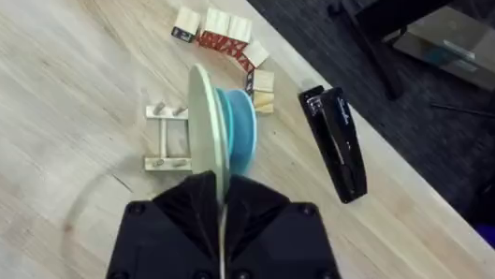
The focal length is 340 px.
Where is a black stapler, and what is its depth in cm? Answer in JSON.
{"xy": [337, 143], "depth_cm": 49.5}
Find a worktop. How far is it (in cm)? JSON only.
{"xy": [26, 106], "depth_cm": 41.6}
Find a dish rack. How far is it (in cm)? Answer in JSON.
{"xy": [167, 139], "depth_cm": 46.2}
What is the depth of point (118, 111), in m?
0.446
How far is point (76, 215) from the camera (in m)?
0.427
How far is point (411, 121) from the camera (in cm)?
165.3
